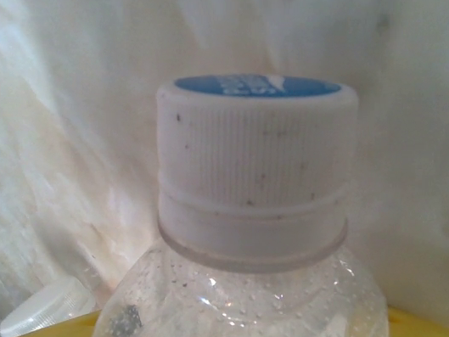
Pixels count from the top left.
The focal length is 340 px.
Jaw opening for the white cap at x=256, y=148?
=> 3.9cm
So how far away from us is the white cap at x=256, y=148 in this picture?
=> 5.9cm
